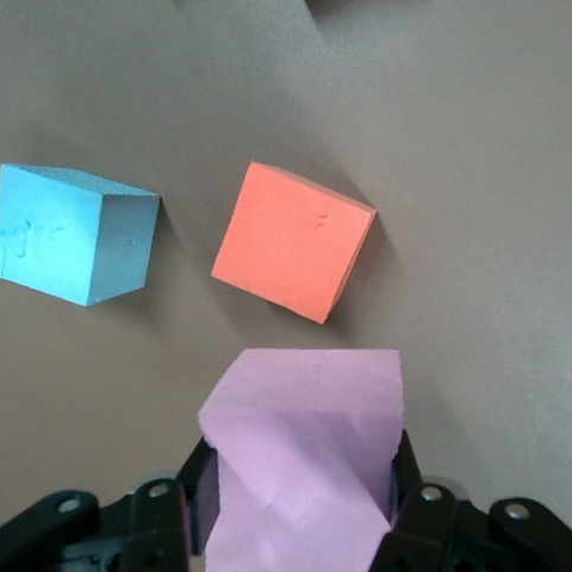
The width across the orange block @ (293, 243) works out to 6 centimetres.
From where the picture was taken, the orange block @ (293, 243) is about 22 centimetres away.
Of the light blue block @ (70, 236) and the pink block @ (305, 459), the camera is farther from the light blue block.
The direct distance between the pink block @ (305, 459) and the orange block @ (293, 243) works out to 11 centimetres.
